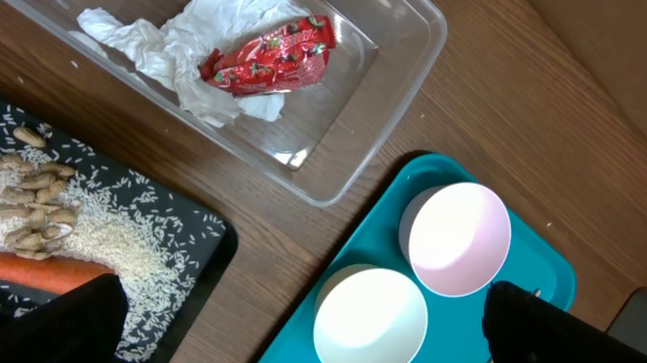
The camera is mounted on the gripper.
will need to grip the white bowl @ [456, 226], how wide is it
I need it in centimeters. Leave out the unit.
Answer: 12.0
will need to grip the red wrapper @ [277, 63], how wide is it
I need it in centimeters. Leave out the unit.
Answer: 4.7
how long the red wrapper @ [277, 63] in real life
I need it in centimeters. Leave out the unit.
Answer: 11.3
